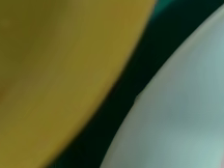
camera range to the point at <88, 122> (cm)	9
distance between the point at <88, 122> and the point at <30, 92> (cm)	2
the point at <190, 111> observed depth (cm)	10
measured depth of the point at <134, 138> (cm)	9
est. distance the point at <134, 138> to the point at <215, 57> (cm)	3
